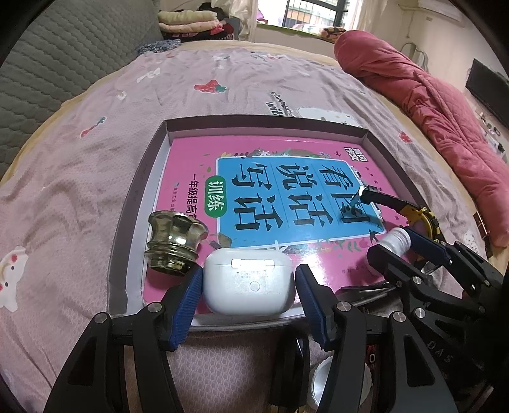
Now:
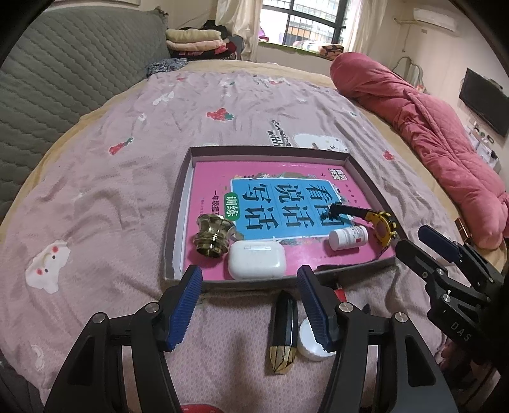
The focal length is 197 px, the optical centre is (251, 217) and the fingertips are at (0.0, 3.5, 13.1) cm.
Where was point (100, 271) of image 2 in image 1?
[49, 291]
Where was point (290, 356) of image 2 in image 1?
out of view
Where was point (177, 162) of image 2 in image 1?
[149, 139]
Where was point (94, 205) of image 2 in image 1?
[51, 202]
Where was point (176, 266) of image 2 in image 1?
[132, 289]
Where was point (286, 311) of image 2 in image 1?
[293, 361]
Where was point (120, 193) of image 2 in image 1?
[77, 184]
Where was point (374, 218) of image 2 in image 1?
[412, 214]
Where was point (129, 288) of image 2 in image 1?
[78, 316]
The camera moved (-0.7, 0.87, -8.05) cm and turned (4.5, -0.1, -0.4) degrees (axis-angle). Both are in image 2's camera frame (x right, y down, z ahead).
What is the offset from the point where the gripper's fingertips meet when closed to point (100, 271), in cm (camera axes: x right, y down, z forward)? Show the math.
In image 1: (49, 291)
Lens distortion: too large to triangulate
Estimated depth ≈ 16.7 cm
Right of the camera ≈ -16.9 cm
Down from the camera ≈ 6.1 cm
From the fingertips = (right, down, depth) − fingertips = (-16.9, 6.1, 16.7) − (0.0, 3.5, 13.1) = (-16.9, 2.6, 3.6) cm
Between the fingers? no
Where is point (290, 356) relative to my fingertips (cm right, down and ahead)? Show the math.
In image 1: out of view, so can't triangulate
Estimated depth ≈ 14.3 cm
Right of the camera ≈ 3.5 cm
Down from the camera ≈ 12.5 cm
From the fingertips = (right, down, depth) − fingertips = (3.5, 12.5, 14.3) − (0.0, 3.5, 13.1) = (3.5, 9.0, 1.2) cm
Between the fingers? no
